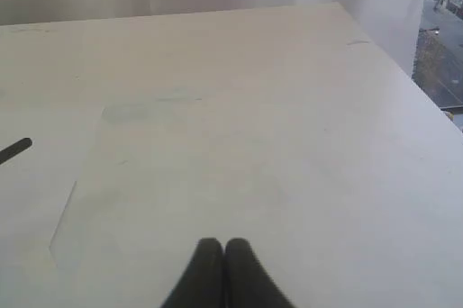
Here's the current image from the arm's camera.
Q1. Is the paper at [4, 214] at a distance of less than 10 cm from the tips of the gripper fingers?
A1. no

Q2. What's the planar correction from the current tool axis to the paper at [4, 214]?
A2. left 16.6 cm, then down 9.5 cm

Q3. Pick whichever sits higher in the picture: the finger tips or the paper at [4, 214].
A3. the paper at [4, 214]

